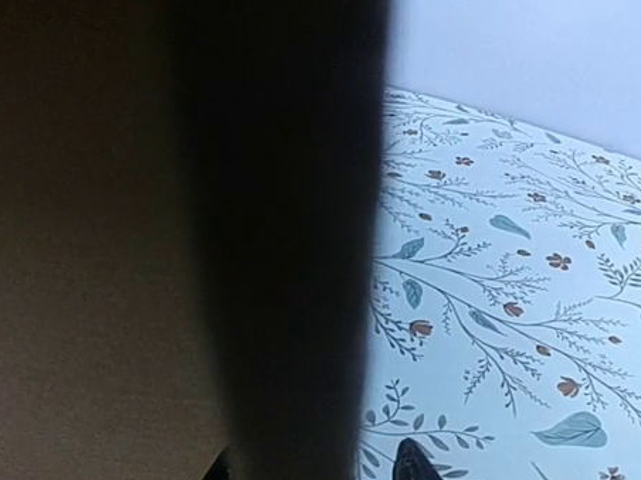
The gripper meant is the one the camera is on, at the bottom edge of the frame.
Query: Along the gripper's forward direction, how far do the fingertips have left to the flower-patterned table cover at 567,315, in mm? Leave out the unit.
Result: 122
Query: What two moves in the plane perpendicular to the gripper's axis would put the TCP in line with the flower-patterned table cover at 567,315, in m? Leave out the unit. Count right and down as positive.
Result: [0.135, 0.058]
